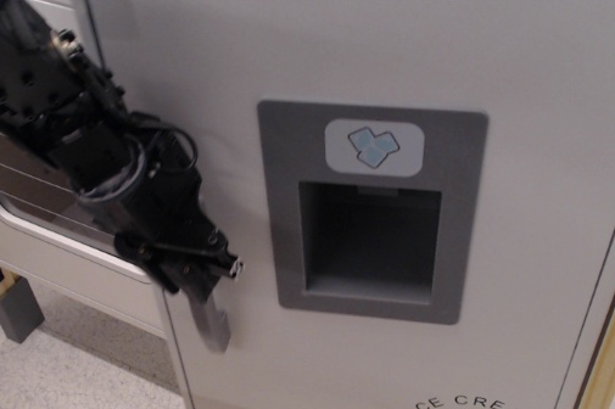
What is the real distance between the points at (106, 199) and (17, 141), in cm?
4.7
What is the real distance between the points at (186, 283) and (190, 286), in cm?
0.5
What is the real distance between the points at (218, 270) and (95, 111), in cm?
10.8
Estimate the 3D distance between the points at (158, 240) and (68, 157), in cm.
6.9
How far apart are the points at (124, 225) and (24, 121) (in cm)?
7.3
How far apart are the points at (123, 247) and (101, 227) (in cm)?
3.1
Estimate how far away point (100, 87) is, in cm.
31.4
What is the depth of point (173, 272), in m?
0.404
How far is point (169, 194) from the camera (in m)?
0.382
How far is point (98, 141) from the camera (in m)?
0.330
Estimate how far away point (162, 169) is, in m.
0.372
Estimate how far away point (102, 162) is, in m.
0.340
